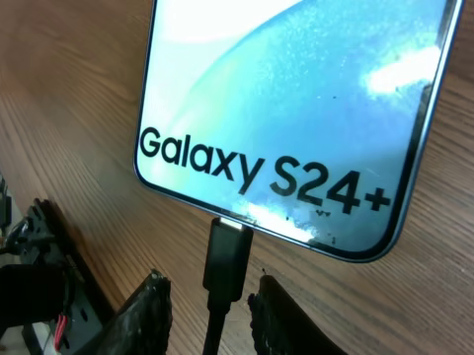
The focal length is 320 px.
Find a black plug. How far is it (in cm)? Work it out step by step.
Location: (231, 236)
Edges: (203, 285), (241, 291)
Size in the image = sqrt((241 - 203)**2 + (291 - 285)**2) = 38 px
Real size ~ 1.1 cm
Distance = focal length * real size / size in the image = 320 * 1.1 / 38 = 9.3 cm
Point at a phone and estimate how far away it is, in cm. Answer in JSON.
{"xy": [292, 83], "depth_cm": 7.1}
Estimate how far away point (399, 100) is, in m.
0.061
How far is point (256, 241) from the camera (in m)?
0.284
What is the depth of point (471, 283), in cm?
20.1
